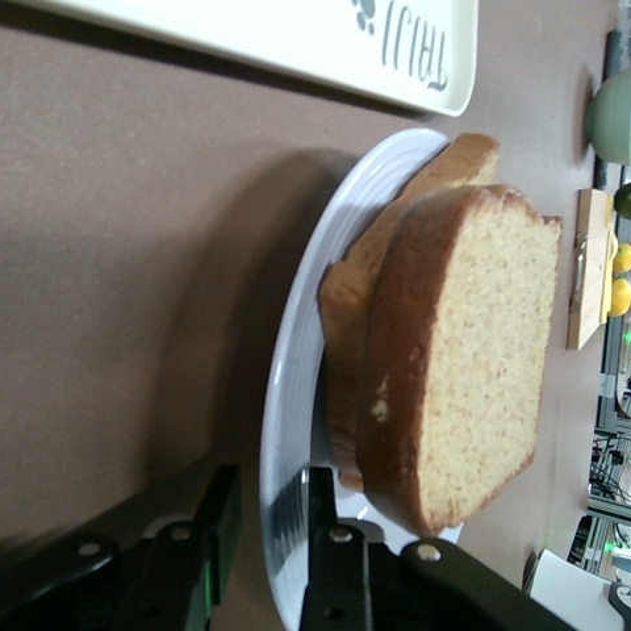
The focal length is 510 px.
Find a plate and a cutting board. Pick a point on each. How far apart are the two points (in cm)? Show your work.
Plate: at (295, 441), depth ≈ 14.7 cm
Cutting board: at (596, 217), depth ≈ 76.6 cm
Difference in the image plane ≈ 48.2 cm
Depth difference = 76.6 − 14.7 = 61.9 cm
Straight-line distance = √(difference in the image plane² + depth difference²) = √(48.2² + 61.9²) = 78.5 cm
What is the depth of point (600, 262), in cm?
83.6
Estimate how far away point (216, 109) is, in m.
0.153
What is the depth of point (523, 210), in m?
0.167
